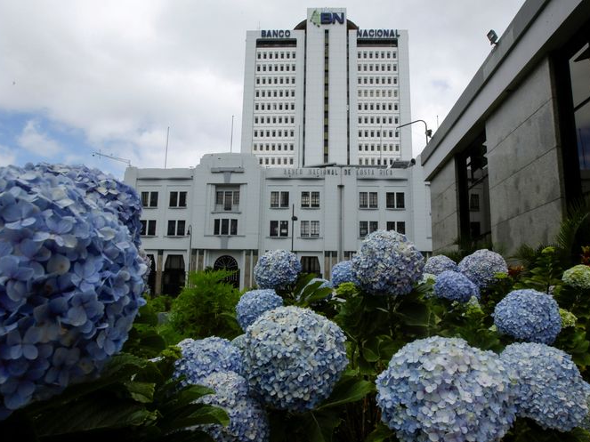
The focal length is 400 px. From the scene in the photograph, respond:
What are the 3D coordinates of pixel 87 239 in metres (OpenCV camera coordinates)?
(-0.50, 0.04, 0.93)

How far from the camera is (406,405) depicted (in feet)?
5.22

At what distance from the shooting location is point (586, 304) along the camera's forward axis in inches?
188

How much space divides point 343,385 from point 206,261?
37.1m

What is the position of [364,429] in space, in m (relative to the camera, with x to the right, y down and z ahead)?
(0.41, 1.24, 2.39)

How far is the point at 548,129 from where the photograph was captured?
10907mm

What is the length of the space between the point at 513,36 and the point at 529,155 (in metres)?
3.51

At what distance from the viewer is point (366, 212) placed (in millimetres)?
39315

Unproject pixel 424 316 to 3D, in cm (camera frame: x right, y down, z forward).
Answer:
(86, 64, 270)

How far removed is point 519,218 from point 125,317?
13.4 m

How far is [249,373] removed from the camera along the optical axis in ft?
5.47

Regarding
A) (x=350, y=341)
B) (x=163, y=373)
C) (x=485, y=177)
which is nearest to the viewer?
(x=163, y=373)

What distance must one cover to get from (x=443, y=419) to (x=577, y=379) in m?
1.24

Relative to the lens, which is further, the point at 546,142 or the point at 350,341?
the point at 546,142

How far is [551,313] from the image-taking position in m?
3.19

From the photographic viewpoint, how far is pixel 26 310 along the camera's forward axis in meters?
0.83

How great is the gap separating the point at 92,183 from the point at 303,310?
3.79 feet

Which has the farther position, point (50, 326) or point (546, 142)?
point (546, 142)

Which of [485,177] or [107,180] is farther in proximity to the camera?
[485,177]

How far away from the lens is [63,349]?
34.2 inches

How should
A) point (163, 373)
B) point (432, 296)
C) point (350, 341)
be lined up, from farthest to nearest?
point (432, 296) > point (350, 341) > point (163, 373)

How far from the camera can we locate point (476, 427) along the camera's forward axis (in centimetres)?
148

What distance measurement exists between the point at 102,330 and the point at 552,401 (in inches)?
84.5
